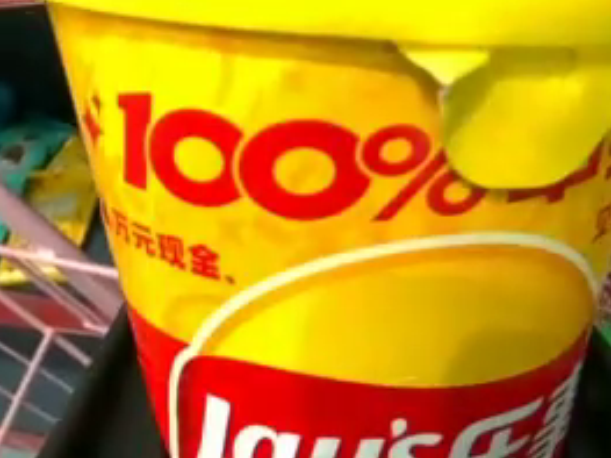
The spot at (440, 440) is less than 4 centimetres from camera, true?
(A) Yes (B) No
(B)

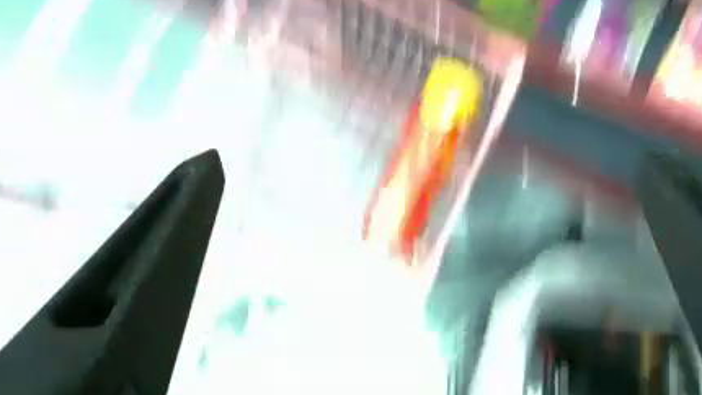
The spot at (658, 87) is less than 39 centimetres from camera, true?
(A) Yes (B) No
(B)

